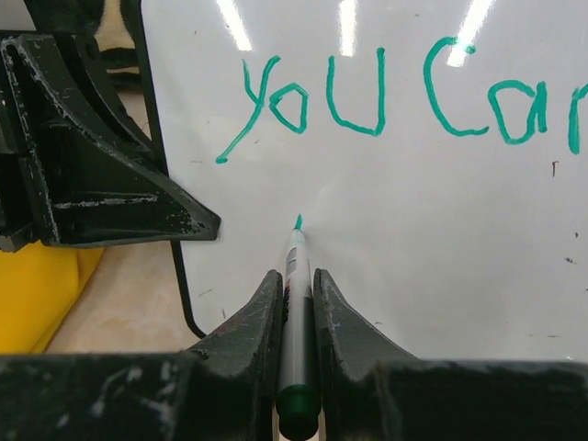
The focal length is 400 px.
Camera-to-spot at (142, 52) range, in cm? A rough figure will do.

19

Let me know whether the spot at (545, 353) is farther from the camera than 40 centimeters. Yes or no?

no

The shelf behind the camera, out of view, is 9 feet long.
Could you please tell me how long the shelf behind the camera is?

The shelf behind the camera is 9 feet long.

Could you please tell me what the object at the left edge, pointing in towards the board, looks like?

It looks like a black, pointed mechanical part, possibly a robot gripper's finger.

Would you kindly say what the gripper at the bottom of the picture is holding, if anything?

It is holding a marker with a white barrel and a green end.

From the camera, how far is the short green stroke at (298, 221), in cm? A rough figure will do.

21

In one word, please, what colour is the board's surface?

White

